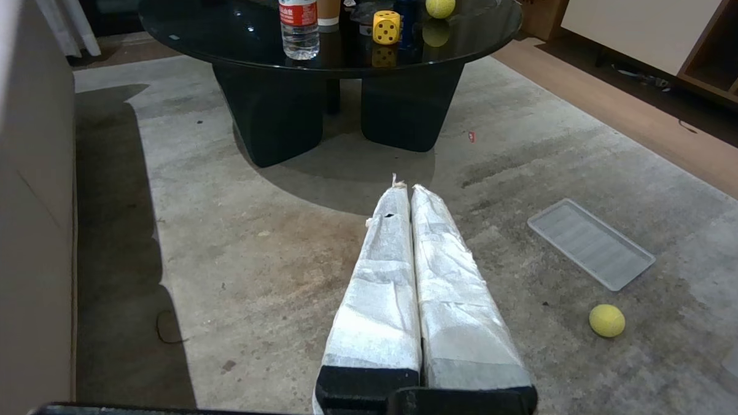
As seen in the photo, which lies farther from the camera: the spot at (348, 259) or the spot at (167, 320)? The spot at (348, 259)
Looking at this photo, what's the depth of the floor ball at (606, 319)? Around 79.0 centimeters
Can you tell how far the spot at (187, 177) is from the camera? Around 114.2 centimeters
I need the actual distance from the floor ball at (606, 319) to the spot at (187, 177), not the on-screen one. Around 110.9 centimeters
